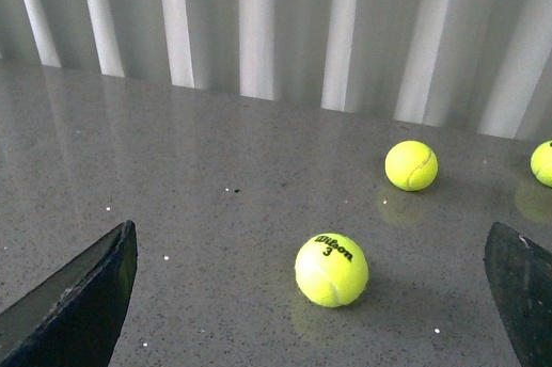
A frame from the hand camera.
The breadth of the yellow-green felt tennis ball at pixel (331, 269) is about 6.5 cm.
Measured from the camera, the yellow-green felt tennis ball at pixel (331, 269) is 37.5 cm away.
